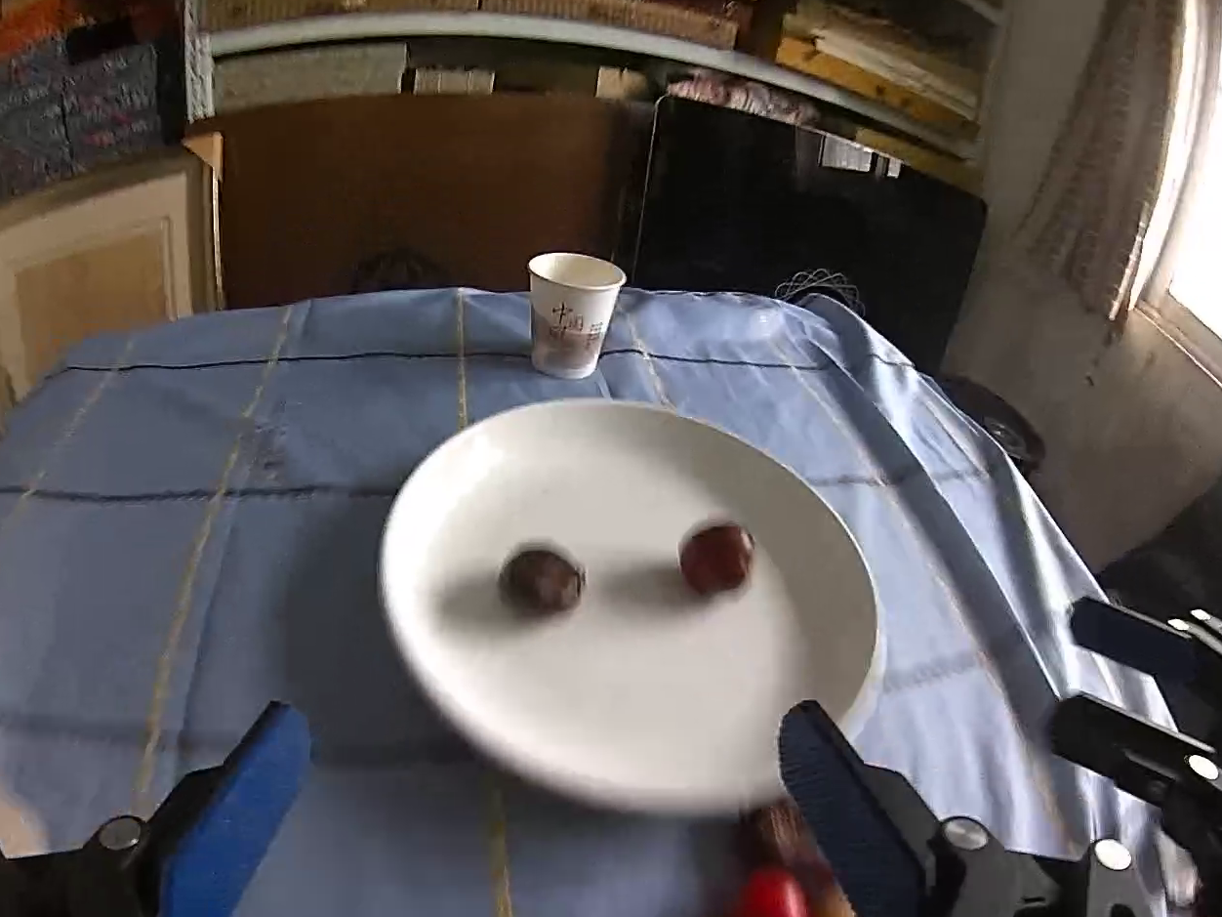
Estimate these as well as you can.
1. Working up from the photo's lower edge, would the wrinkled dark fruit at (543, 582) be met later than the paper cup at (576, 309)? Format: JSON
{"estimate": "no"}
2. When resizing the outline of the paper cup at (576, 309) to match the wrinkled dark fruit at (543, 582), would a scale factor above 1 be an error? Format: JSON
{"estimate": "yes"}
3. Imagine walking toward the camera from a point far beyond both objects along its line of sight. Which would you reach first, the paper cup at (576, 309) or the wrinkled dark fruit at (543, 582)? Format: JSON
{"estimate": "the paper cup"}
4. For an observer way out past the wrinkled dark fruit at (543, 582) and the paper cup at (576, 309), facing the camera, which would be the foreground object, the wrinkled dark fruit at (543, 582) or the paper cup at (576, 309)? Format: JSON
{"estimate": "the paper cup"}
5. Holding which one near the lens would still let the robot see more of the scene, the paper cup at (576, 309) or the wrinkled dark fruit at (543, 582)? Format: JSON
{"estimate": "the wrinkled dark fruit"}
